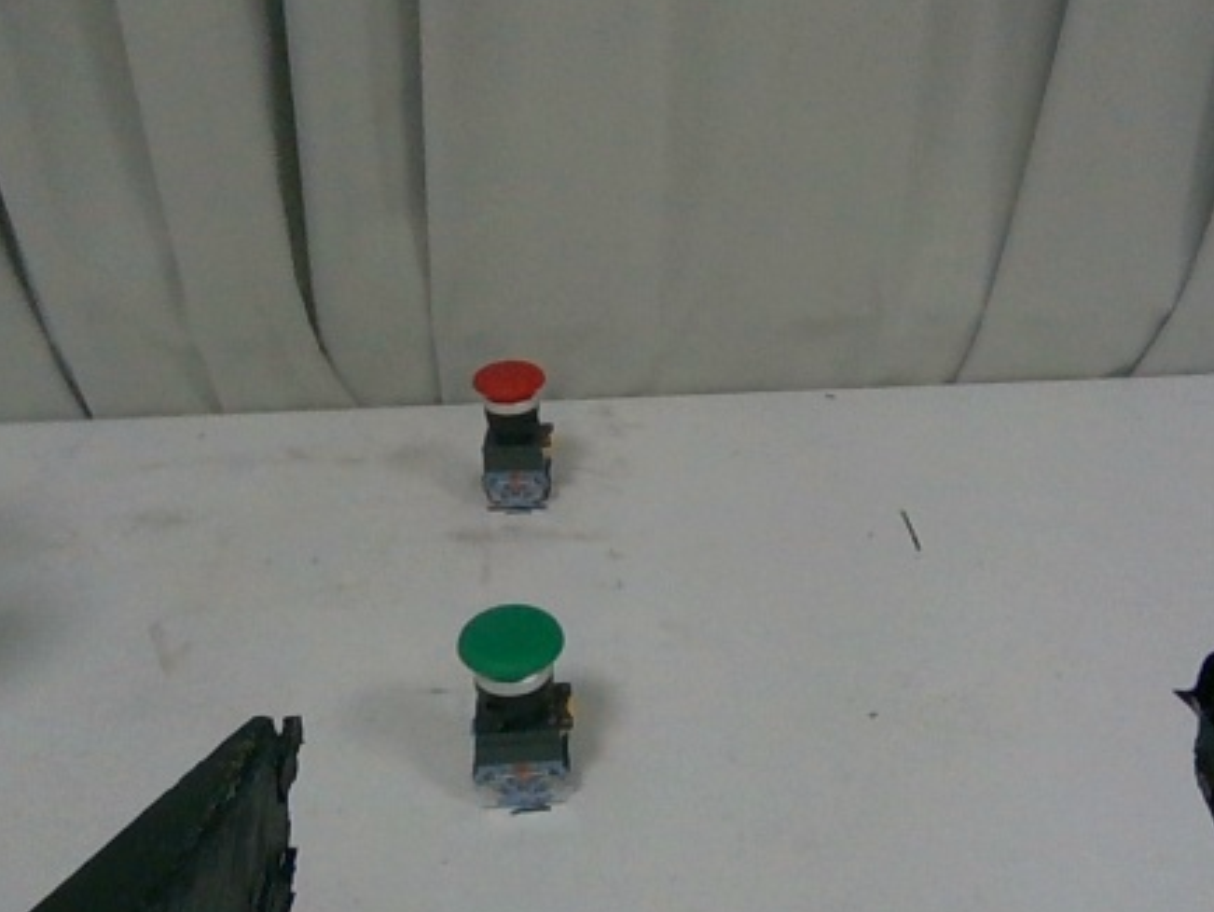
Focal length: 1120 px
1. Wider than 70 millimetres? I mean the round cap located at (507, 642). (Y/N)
N
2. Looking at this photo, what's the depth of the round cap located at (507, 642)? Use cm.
40.0 centimetres
